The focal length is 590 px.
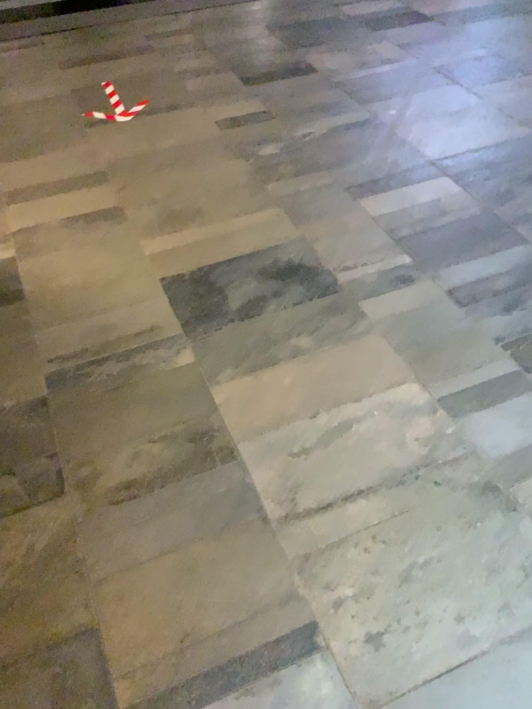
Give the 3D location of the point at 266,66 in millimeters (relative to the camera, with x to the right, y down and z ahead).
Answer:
(7, -1659, 3477)

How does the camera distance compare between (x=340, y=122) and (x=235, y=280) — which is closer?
(x=235, y=280)

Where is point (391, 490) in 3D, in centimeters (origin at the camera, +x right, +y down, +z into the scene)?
(33, 38, 154)

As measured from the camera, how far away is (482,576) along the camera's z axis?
1.39 metres

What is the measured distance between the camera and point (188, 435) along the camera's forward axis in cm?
169

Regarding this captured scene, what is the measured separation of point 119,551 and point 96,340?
75 cm

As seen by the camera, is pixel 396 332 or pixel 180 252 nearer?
pixel 396 332

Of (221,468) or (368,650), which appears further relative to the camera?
(221,468)

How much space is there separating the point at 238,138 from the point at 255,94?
522 millimetres

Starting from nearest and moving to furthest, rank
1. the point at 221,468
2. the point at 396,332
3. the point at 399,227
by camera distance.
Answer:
1. the point at 221,468
2. the point at 396,332
3. the point at 399,227

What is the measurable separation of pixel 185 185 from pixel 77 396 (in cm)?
120

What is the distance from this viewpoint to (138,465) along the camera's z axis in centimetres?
162

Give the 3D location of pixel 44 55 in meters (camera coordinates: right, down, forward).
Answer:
(-1.39, -1.84, 3.70)

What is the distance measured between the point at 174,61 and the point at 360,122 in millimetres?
1303

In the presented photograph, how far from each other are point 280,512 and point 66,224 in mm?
1560

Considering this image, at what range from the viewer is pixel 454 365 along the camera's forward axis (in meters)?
1.84

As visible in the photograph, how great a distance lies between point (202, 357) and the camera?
74.3 inches

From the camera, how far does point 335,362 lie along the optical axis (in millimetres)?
1855

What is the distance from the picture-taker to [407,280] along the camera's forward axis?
2137 mm

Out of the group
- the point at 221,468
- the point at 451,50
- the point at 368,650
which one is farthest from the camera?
the point at 451,50

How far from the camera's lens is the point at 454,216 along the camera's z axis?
239cm

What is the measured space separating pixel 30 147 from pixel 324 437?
7.19 ft

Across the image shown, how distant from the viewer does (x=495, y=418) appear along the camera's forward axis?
65.9 inches
